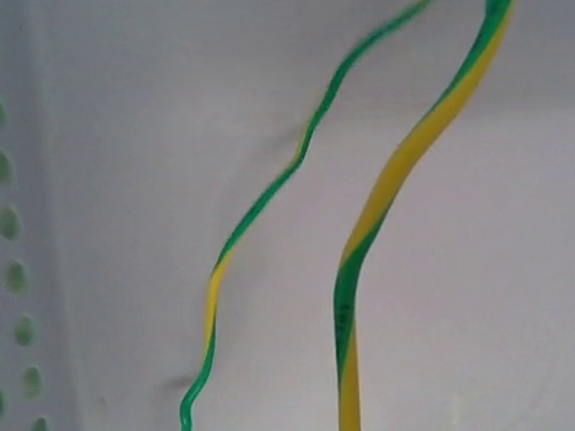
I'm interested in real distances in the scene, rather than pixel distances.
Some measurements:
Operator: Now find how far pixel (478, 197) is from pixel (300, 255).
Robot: ~5.4 centimeters
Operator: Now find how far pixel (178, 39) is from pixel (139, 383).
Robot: ~10.3 centimeters
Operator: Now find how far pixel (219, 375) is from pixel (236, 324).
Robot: ~1.7 centimeters
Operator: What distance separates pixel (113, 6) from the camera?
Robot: Maybe 16.9 centimeters.
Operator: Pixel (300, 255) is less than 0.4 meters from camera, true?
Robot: Yep
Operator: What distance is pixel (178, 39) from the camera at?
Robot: 16.7 centimeters.
